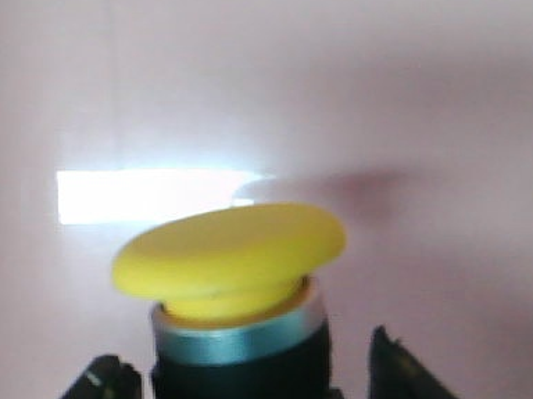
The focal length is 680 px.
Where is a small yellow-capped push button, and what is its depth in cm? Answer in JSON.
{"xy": [220, 268], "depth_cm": 10.0}
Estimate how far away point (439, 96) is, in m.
0.196
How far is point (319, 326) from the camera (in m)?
0.107
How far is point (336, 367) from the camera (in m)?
0.104
